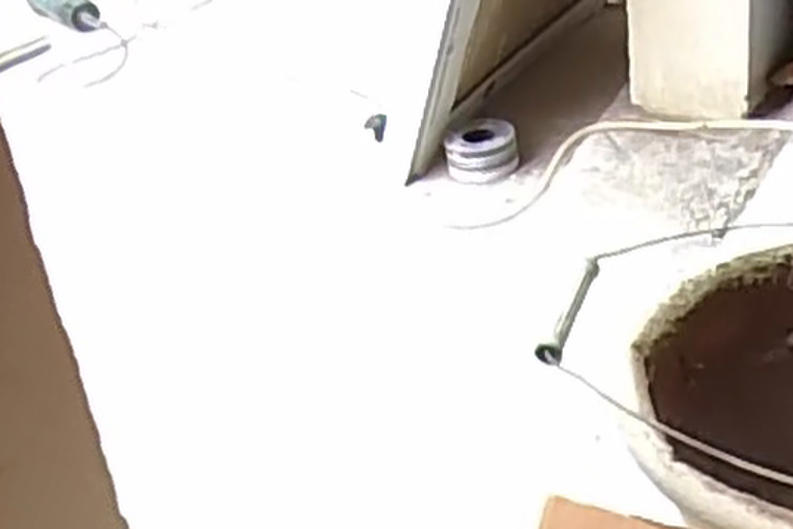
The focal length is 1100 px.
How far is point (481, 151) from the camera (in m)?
1.296
